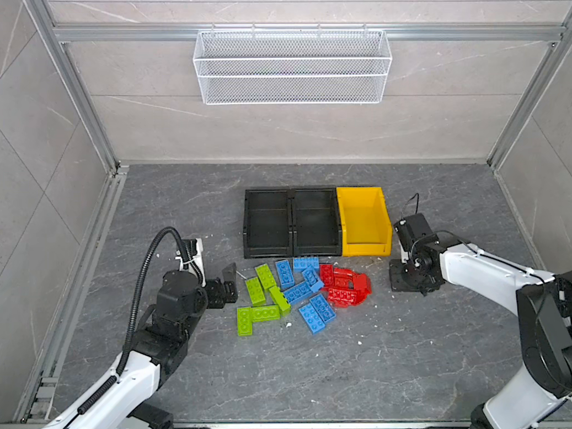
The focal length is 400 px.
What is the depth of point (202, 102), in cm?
95.8
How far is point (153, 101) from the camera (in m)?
1.094
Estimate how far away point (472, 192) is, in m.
1.167
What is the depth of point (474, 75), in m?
1.048
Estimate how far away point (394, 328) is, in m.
0.904
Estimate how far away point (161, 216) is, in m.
1.105
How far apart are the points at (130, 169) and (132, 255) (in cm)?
32.5
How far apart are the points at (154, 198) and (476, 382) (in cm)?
91.4
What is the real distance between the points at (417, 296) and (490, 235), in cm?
28.9
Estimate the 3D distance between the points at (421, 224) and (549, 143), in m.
0.534
